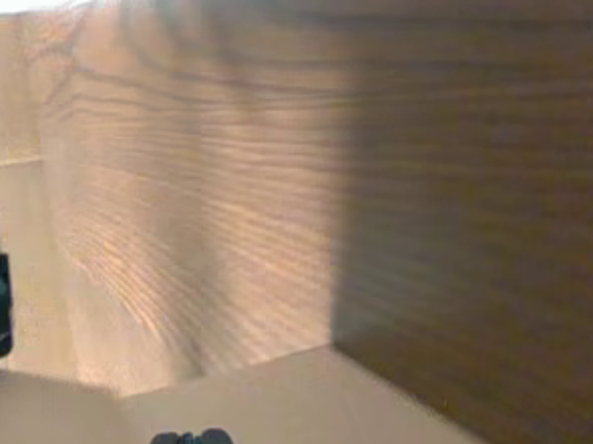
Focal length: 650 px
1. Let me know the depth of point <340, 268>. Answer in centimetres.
27.8 cm.
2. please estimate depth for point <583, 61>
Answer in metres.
0.170 m.
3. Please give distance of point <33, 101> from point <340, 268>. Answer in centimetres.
79.8 cm.
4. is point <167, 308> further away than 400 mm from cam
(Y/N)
Y.
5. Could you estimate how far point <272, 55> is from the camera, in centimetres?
30.0 cm.
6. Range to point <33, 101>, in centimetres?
93.2 cm.
